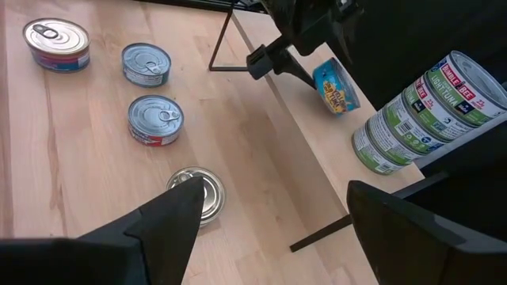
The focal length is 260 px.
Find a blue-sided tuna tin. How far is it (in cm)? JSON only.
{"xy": [145, 58], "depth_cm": 47.1}
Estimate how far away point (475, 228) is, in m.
1.096
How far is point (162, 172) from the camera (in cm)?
40.0
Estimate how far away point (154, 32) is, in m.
0.565
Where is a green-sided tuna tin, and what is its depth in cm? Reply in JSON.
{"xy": [467, 87], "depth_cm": 25.2}
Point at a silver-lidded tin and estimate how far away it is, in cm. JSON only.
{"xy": [155, 113], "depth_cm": 41.8}
